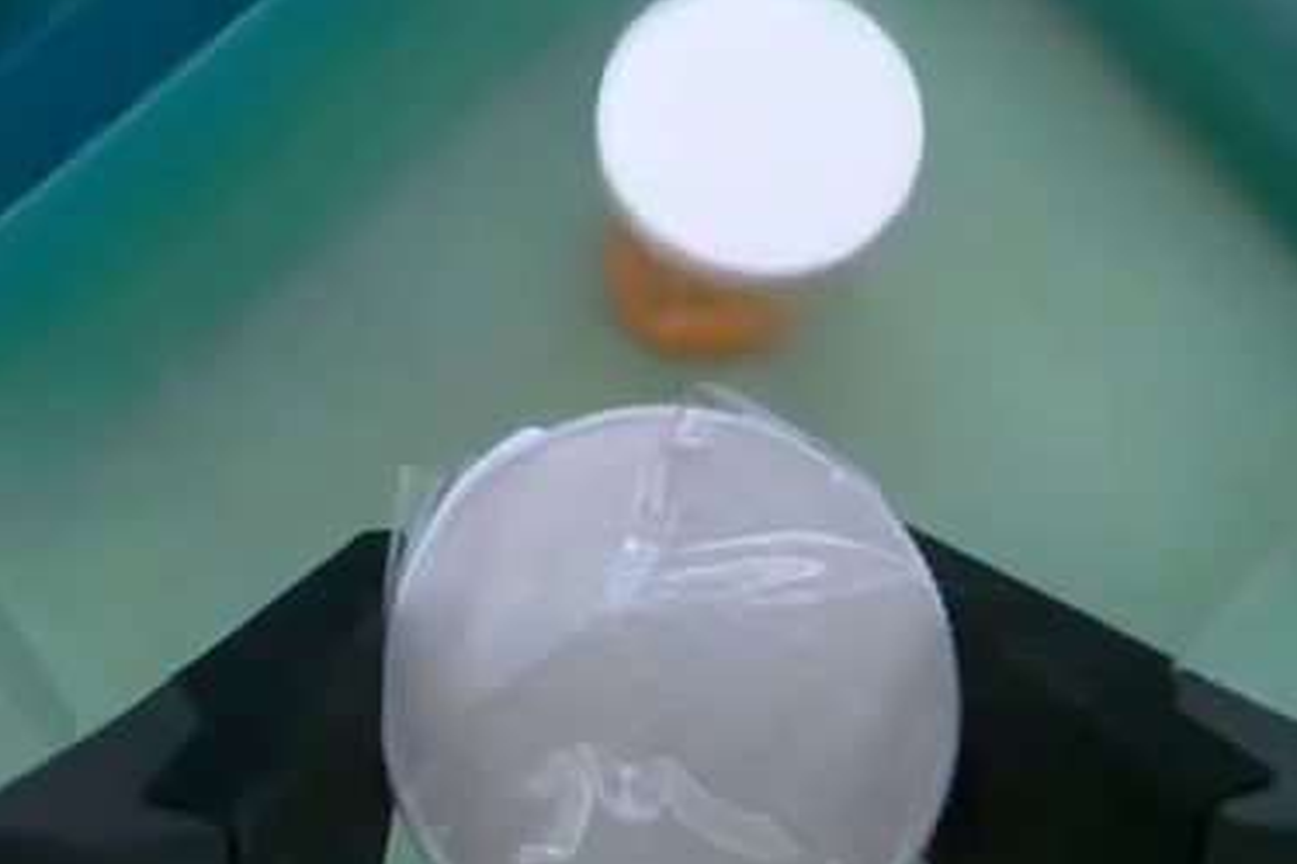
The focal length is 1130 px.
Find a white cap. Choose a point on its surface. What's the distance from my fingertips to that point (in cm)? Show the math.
Where the fingertips would meet: pixel (658, 590), depth ≈ 10.9 cm
White cap: pixel (761, 112), depth ≈ 15.5 cm
Forward = object depth - fingertip depth = 15.5 - 10.9 = 4.6 cm
Right of the fingertips ≈ 1.9 cm
Down from the fingertips ≈ -5.8 cm
Total distance = sqrt(forward^2 + right^2 + down^2) = sqrt(4.6^2 + 1.9^2 + (-5.8)^2) = 7.6 cm
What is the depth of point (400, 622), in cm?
8.9
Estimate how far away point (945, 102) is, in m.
0.225
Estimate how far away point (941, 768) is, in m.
0.082
